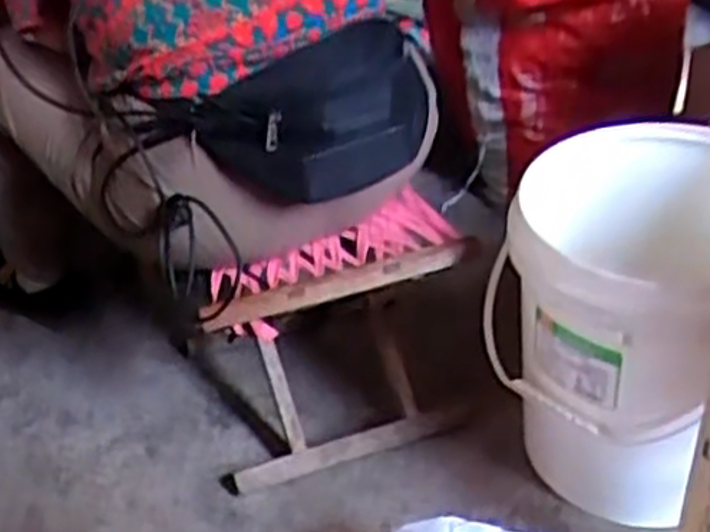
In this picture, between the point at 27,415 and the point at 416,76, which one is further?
the point at 27,415

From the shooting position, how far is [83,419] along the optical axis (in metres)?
1.304

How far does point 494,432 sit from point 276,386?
285mm

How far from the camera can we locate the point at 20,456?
1250mm

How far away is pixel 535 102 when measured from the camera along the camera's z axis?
1.632 metres

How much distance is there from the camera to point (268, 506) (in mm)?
1172

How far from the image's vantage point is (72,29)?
1028 millimetres

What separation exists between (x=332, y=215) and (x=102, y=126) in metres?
0.271

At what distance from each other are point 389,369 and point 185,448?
0.295 metres

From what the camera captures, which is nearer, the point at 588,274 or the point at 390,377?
the point at 588,274

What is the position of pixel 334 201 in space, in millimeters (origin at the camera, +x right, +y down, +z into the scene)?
(-22, -70, 1038)

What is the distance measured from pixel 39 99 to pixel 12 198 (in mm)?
286

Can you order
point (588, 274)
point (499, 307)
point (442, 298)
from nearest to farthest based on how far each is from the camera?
point (588, 274), point (499, 307), point (442, 298)

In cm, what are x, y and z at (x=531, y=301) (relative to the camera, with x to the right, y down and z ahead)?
(18.7, 3.8, 103.2)

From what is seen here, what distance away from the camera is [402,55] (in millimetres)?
1052

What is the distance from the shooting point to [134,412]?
1.322 m

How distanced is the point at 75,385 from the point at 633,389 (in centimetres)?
76.6

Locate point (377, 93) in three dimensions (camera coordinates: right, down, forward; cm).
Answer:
(2.3, -17.7, 98.4)

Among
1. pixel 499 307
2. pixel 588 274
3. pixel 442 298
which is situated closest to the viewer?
pixel 588 274

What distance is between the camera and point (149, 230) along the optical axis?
3.235ft

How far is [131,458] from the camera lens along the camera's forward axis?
126.2cm

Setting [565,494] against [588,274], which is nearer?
[588,274]

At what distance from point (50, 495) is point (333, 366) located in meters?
0.409
